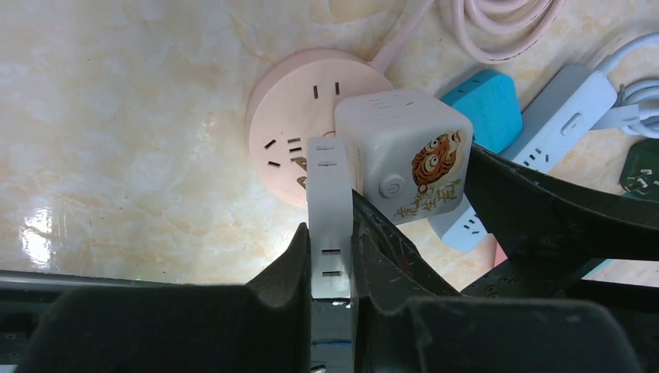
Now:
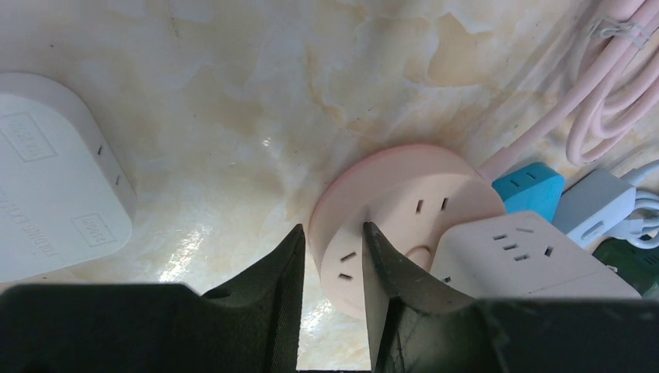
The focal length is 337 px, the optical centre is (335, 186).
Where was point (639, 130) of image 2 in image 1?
[598, 15]
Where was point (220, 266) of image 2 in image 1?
[230, 195]
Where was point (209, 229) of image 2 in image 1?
[212, 164]
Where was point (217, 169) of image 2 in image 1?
[202, 117]
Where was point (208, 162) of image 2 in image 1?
[195, 112]
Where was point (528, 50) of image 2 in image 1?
out of view
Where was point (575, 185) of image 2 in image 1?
[547, 85]
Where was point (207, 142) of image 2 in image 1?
[189, 98]
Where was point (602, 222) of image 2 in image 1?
[579, 113]
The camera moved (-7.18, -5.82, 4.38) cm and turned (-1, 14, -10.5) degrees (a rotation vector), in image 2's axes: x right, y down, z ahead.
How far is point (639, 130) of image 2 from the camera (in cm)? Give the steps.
Match in image 1: (598, 15)
Lens distortion: small
Without the rotation = (598, 15) rotated by (1, -14, 10.5) degrees = (508, 70)
Disparity in x = 508 - 639 = -131 px
Pixels from centre = 508 - 335 = 173 px
Depth = (focal length × move right - pixels from centre × move ahead) / disparity = (337 × (-7.18) - 173 × 4.38) / (-131) = (-2419.66 - 757.74) / (-131) = -3177.4 / (-131) = 24.3 cm
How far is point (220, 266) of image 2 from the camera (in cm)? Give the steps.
Match in image 1: (230, 195)
Lens distortion: small
Without the rotation = (230, 195) rotated by (1, -14, 10.5) degrees = (131, 160)
Disparity in y = 160 - 266 = -106 px
Pixels from centre = 160 - 186 = -26 px
Depth = (focal length × move down - pixels from centre × move ahead) / disparity = (337 × (-5.82) - (-26) × 4.38) / (-106) = (-1961.34 - (-113.88)) / (-106) = -1847.46 / (-106) = 17.4 cm
